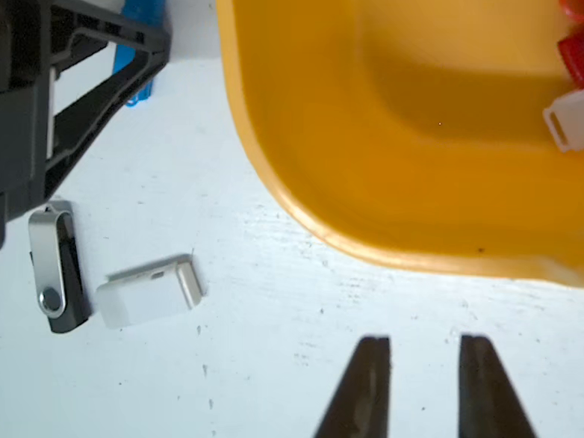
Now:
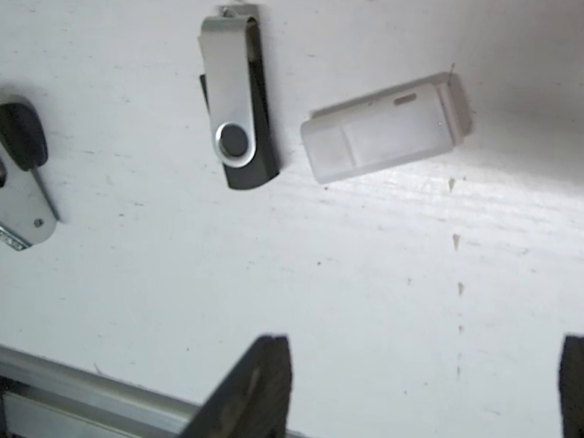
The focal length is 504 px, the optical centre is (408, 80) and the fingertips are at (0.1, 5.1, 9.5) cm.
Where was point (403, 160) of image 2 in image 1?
[161, 316]
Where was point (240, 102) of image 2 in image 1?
[55, 271]
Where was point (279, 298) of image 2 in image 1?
[94, 409]
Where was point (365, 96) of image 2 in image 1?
[139, 268]
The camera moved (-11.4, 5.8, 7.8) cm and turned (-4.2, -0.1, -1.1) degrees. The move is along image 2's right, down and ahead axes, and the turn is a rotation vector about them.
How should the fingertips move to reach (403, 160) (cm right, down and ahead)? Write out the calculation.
Same point in image 1: (161, 316)
Lens distortion: small
With the camera's turn undone = (161, 316) rotated by (4.2, 0.1, 1.1) degrees = (166, 268)
Disparity in x = 166 - 403 = -237 px
Pixels from centre = 166 - 408 = -242 px
Depth = (focal length * move right - pixels from centre * move ahead) / disparity = (504 * (-11.4) - (-242) * 7.8) / (-237) = (-5745.6 - (-1887.6)) / (-237) = -3858 / (-237) = 16.3 cm
Right of the camera ≈ -0.1 cm
Down from the camera ≈ 2.4 cm
Offset = (right, down, depth) - fingertips = (-0.1, 2.4, 16.3) - (0.1, 5.1, 9.5) = (-0.2, -2.7, 6.8) cm
Between the fingers? no
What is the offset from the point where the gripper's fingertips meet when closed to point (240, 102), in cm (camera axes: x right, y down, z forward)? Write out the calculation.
Same point in image 1: (55, 271)
Lens distortion: small
With the camera's turn undone = (55, 271) rotated by (4.2, 0.1, 1.1) degrees = (62, 223)
Disparity in x = 62 - 240 = -178 px
Pixels from centre = 62 - 408 = -346 px
Depth = (focal length * move right - pixels from centre * move ahead) / disparity = (504 * (-11.4) - (-346) * 7.8) / (-178) = (-5745.6 - (-2698.8)) / (-178) = -3046.8 / (-178) = 17.1 cm
Right of the camera = (x - centre x) * depth / focal length = (240 - 408) * 17.1 / 504 = -5.7 cm
Down from the camera = (y - centre y) * depth / focal length = (102 - 80) * 17.1 / 504 = 0.7 cm
Offset = (right, down, depth) - fingertips = (-5.7, 0.7, 17.1) - (0.1, 5.1, 9.5) = (-5.8, -4.4, 7.6) cm
Between the fingers? no
